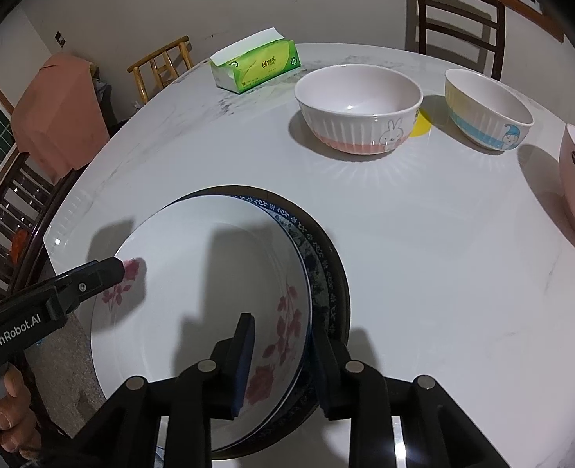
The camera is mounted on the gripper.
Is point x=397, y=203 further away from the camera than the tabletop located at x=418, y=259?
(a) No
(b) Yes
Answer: b
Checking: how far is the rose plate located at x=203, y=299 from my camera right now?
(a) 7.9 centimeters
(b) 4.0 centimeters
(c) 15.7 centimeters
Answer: c
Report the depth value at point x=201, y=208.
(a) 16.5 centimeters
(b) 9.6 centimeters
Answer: a
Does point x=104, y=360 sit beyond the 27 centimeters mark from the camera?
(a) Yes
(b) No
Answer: b
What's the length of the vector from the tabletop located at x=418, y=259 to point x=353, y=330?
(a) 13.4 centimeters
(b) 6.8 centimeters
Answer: b
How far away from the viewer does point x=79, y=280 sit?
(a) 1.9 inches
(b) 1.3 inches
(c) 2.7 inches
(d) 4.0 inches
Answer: d
